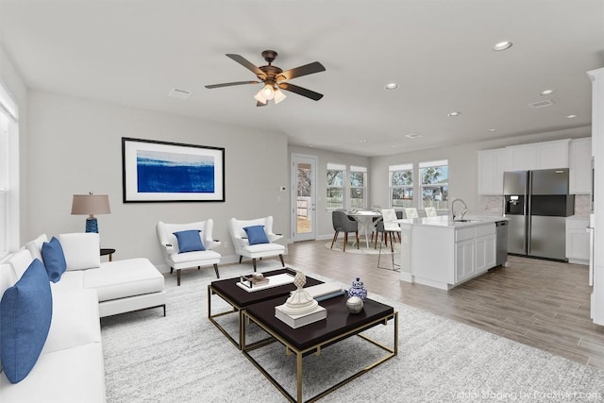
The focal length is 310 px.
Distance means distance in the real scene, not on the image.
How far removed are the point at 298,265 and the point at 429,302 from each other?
96.8 inches

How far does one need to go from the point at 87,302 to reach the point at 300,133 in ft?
16.4

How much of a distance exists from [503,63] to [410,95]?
3.76 ft

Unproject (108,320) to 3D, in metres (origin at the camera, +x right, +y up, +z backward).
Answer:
(-1.90, -1.17, -3.00)

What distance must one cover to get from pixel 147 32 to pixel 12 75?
5.77 feet

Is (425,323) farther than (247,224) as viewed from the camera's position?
No

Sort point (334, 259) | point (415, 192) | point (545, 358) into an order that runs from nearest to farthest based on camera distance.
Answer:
point (545, 358) < point (334, 259) < point (415, 192)

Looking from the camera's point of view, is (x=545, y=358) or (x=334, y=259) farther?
(x=334, y=259)

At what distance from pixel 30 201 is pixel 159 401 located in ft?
11.3

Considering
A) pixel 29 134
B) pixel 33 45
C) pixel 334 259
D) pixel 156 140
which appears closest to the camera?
pixel 33 45

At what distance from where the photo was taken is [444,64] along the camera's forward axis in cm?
309

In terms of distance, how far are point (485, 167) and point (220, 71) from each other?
6.14 m

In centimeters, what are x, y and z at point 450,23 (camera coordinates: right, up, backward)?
(114, 137, -235)

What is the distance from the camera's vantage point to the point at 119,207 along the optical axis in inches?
176

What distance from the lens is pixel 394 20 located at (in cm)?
231

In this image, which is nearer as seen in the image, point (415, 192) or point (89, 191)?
point (89, 191)

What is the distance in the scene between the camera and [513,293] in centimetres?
377

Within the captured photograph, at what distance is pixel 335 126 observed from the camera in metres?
5.85

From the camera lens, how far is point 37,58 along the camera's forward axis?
117 inches

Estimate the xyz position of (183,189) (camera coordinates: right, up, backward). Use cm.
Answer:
(-195, 20, -503)

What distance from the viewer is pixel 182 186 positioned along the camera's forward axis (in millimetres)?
5020

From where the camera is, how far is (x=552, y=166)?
5812mm

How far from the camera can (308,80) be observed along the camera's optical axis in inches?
140
